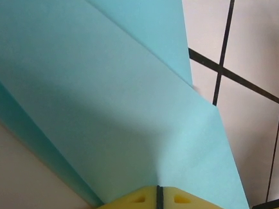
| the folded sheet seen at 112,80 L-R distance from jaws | left: 0.6 inches |
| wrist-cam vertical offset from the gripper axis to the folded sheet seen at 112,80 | up: 1.8 inches |
